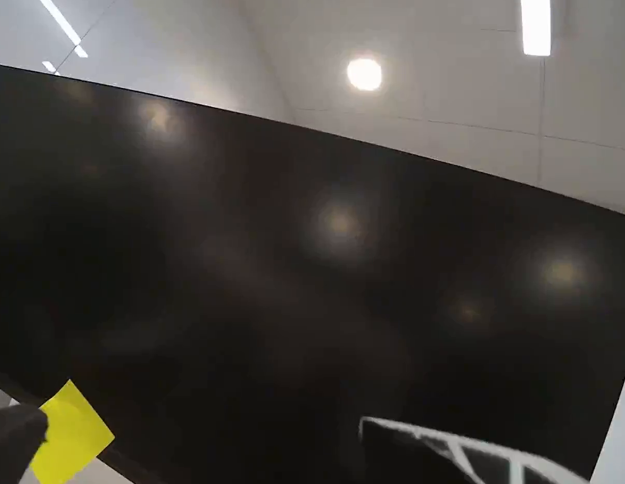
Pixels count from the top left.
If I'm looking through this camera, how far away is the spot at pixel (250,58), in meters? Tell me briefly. Maybe 3.07 m.
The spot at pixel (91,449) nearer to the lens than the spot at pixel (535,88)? yes
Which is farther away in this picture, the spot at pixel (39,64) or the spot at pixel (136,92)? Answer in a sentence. The spot at pixel (39,64) is farther.
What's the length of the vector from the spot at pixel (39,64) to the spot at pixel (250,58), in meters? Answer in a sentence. My estimate is 1.44 m.
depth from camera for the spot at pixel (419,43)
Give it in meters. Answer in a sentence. It's about 2.64 m away.
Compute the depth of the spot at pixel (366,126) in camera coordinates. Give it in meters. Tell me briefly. Looks like 3.36 m.
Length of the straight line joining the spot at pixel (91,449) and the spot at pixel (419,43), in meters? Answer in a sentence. They're about 2.64 m apart.
